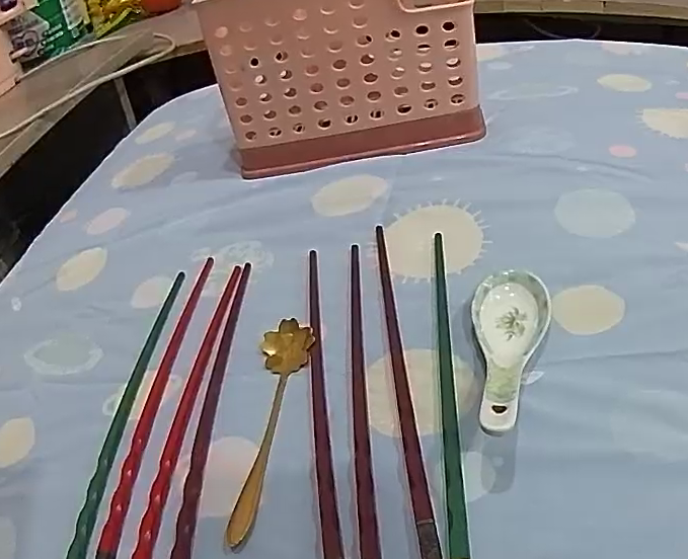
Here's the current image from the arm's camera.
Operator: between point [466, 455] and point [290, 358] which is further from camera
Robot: Point [290, 358].
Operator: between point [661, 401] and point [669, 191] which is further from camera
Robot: Point [669, 191].
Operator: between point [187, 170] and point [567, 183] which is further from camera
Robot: Point [187, 170].
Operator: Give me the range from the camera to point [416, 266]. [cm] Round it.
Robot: About 34 cm.
